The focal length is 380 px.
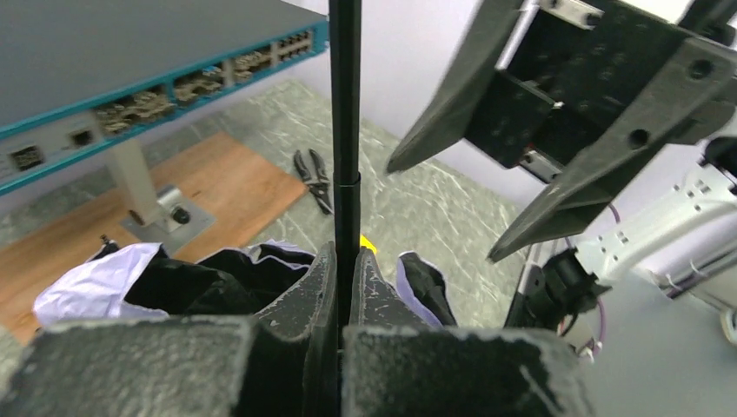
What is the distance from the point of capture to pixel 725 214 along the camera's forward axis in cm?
43.5

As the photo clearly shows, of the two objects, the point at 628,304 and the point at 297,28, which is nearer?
the point at 297,28

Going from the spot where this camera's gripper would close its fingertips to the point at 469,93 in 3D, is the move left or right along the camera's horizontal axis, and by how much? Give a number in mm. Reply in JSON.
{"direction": "right", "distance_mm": 61}

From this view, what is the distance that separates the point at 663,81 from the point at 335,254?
155 millimetres

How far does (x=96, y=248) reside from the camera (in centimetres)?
52.1

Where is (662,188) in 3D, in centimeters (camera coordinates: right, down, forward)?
(56.4, -4.4, 70.9)

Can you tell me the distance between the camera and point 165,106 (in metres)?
0.313

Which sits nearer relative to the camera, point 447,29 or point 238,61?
point 238,61

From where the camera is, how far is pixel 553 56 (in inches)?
7.96

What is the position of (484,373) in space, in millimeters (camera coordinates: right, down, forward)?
(10, 14, 32)

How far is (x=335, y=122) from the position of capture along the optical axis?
10.2 centimetres

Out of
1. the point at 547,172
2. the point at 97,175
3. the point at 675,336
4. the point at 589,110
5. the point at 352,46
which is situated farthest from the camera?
the point at 675,336

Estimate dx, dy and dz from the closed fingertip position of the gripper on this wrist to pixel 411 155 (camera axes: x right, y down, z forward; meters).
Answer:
(0.029, -0.047, 0.050)

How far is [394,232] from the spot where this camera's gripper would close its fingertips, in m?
0.556

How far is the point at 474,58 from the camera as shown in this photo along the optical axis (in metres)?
0.193

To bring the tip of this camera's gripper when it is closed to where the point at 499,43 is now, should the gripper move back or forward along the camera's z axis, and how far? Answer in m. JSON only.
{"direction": "forward", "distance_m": 0.039}

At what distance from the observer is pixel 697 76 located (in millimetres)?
151

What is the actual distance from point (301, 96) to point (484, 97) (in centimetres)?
77.4

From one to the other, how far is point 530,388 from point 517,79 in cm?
21.4

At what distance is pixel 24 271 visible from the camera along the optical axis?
0.477 m

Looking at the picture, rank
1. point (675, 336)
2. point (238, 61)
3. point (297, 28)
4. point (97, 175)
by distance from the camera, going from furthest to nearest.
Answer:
point (675, 336) > point (97, 175) > point (297, 28) > point (238, 61)

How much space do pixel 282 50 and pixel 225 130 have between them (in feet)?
1.335

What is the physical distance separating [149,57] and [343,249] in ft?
0.988

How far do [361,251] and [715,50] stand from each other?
0.527 feet

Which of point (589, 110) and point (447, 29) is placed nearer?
point (589, 110)

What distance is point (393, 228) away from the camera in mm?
711

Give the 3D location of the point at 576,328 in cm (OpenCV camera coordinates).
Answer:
(36.5, 20.6, 65.0)
